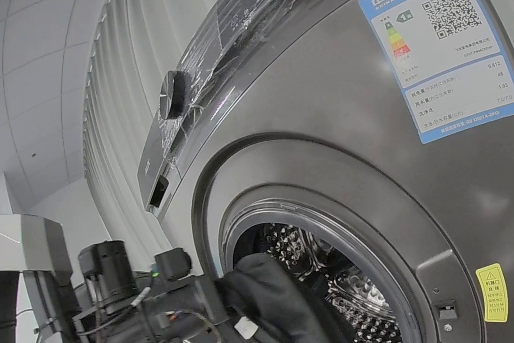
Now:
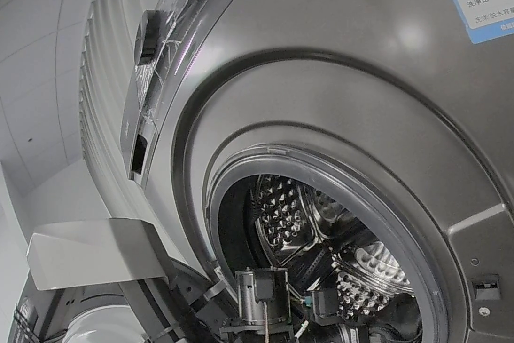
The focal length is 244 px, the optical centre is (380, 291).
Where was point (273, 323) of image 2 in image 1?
moved
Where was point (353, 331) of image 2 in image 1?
moved
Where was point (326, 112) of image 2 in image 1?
[321, 180]
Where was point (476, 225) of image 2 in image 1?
[433, 264]
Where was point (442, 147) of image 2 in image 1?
[404, 210]
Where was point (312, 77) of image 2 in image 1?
[310, 154]
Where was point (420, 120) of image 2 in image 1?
[388, 191]
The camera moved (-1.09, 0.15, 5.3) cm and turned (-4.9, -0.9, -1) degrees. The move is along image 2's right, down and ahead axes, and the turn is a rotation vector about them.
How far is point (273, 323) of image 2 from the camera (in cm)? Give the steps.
Match in image 1: it moved, so can't triangulate
Depth by eye ≈ 22.9 cm
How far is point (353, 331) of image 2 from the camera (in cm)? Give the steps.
Match in image 1: it moved, so can't triangulate
Depth by eye ≈ 27.2 cm
